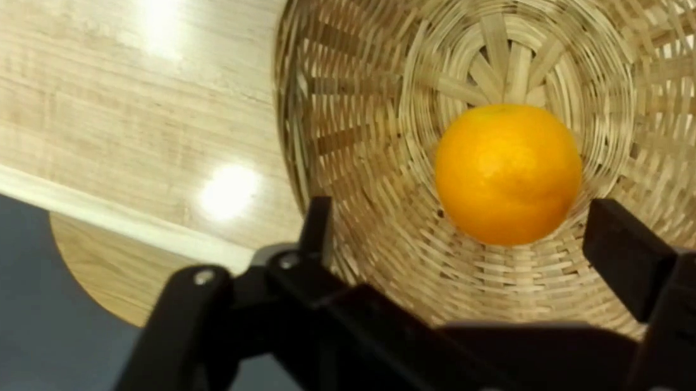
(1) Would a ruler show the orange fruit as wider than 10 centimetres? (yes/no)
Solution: no
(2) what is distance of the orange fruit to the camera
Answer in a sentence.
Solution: Looking through the camera, the orange fruit is about 16 centimetres away.
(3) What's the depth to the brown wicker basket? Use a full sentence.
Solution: The distance between the camera and the brown wicker basket comes out to 18 centimetres.
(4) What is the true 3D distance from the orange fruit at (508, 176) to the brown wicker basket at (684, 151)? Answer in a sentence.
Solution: The vector from the orange fruit to the brown wicker basket has a length of 8 centimetres.
